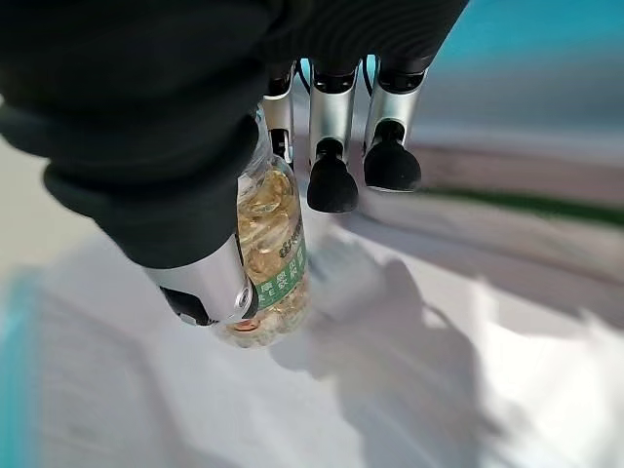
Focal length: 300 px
Query: Which is nearer in depth, point x=261, y=211 or point x=131, y=204?
Result: point x=131, y=204
Query: For point x=317, y=284 and the bottle seen at x=269, y=255, how much farther from the camera is the first (metres)?
Result: 0.13 metres
Query: how far apart point x=261, y=211 and the bottle seen at x=269, y=255
Give it in metres.
Result: 0.02 metres
Query: Estimate depth: point x=107, y=193. Give it in metres.
Result: 0.05 metres
Query: Tell me if point x=152, y=189 is nearer to the camera than 0.04 metres. Return a boolean.
Result: false
Query: Tell me how far into the scene point x=105, y=121 sits, measured from the camera. Give it in metres.
Result: 0.05 metres
Query: What is the direct line distance between point x=317, y=284 and point x=105, y=121 (metres)?
Result: 0.21 metres
